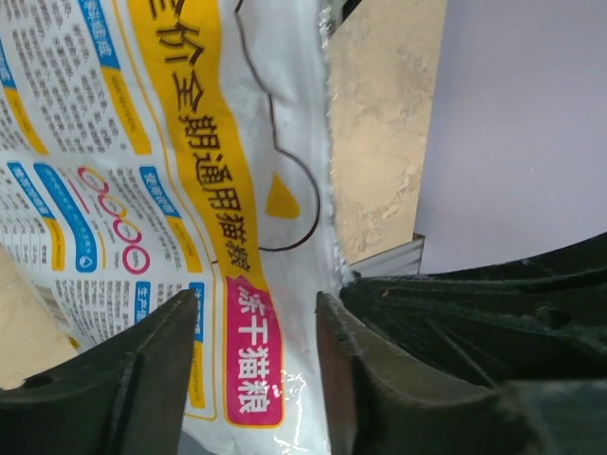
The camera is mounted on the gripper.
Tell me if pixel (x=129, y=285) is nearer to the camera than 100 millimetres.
no
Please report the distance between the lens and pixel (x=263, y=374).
Maybe 226 millimetres.
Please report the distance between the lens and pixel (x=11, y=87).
The depth is 179 millimetres.
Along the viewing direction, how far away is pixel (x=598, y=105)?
Close to 574 millimetres.
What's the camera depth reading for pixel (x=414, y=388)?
Its depth is about 67 millimetres.
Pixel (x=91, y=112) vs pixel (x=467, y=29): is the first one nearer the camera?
yes
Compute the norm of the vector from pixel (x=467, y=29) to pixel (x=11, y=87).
Just about 686 millimetres.
